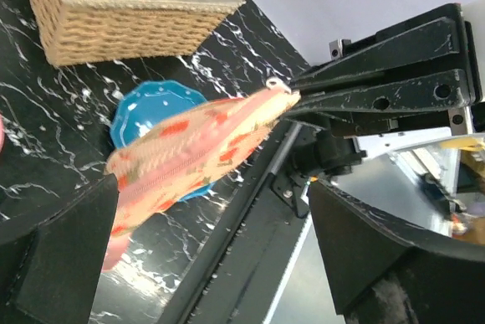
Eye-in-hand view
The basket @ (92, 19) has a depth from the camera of 399 mm.
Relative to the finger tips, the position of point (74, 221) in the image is lower.
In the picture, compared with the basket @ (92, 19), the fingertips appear lower.
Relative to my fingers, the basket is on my left.
